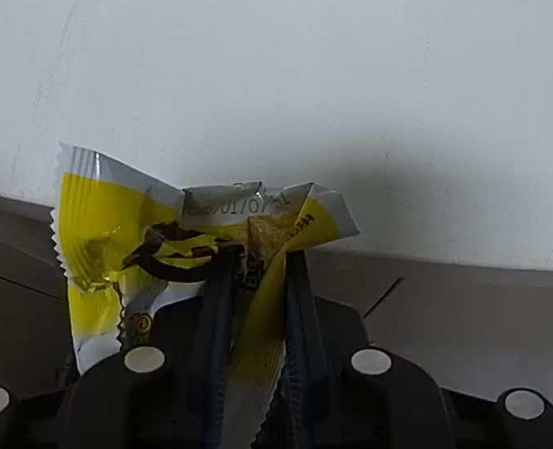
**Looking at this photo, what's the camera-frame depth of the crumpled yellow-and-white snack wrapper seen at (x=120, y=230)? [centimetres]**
Looks like 10.5 centimetres.

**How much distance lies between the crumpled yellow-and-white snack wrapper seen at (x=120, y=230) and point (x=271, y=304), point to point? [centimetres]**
I'd say 3.8 centimetres.

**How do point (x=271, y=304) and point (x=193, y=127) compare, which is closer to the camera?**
That would be point (x=271, y=304).

